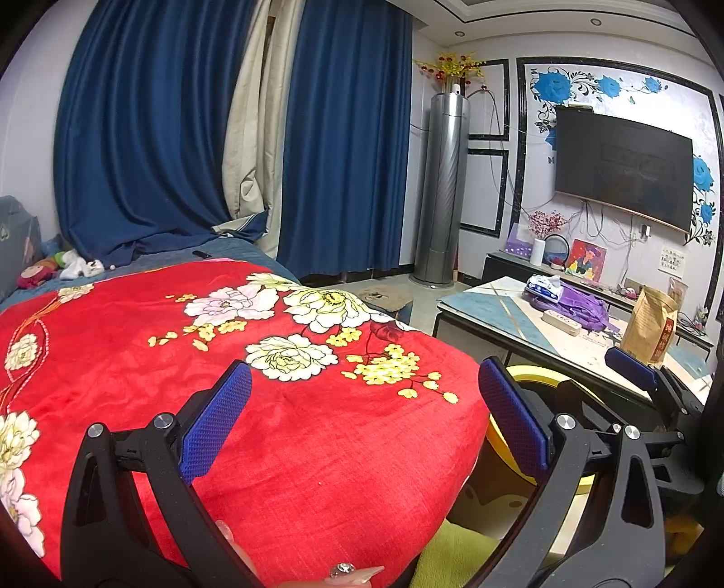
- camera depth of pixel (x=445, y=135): 6.9 ft
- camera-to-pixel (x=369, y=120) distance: 6.3 ft
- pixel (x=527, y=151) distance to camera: 6.1 ft
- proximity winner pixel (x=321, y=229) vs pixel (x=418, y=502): Pixel (x=418, y=502)
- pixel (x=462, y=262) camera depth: 8.5 ft
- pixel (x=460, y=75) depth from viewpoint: 6.7 ft
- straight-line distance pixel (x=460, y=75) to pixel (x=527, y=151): 3.4 ft
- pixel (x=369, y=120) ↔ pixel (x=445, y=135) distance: 2.3 ft
